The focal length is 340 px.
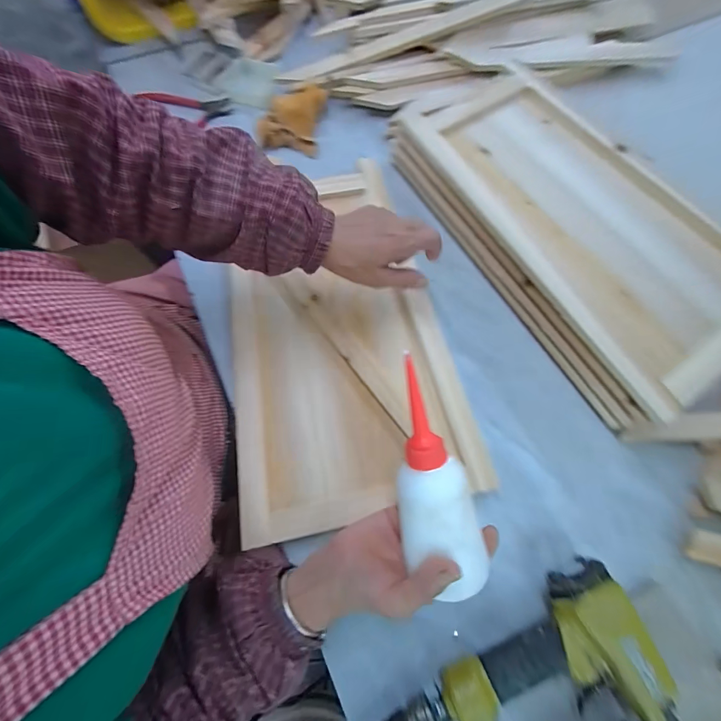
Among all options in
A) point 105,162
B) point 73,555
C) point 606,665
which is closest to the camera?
point 73,555

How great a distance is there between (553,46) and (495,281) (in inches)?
17.77

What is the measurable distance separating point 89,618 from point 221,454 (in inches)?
7.60

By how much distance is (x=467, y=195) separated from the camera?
0.397 metres

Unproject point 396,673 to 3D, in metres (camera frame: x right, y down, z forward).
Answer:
(0.033, 0.284, 0.310)

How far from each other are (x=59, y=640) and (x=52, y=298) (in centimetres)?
18.0

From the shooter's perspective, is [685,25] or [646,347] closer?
[646,347]

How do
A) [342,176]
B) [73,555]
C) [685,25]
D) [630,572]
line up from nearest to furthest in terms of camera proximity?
[73,555] < [630,572] < [342,176] < [685,25]

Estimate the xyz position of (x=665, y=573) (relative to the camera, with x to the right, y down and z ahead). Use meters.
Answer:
(0.302, 0.211, 0.337)

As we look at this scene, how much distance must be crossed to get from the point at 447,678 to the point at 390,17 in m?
0.816

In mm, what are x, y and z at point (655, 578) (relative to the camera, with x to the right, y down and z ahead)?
(290, 214, 335)

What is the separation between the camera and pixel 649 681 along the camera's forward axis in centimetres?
26.5

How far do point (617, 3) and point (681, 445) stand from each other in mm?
717

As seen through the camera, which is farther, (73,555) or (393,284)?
(393,284)

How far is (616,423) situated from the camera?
0.368 m

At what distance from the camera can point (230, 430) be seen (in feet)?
1.268

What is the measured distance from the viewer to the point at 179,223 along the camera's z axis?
0.868 feet

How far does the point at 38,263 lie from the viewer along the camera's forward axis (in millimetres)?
203

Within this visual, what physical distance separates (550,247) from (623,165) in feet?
0.549

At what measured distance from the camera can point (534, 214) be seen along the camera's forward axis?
0.399m

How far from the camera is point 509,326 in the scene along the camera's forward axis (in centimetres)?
42.1

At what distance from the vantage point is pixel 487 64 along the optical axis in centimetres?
52.2

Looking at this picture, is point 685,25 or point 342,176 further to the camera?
point 685,25
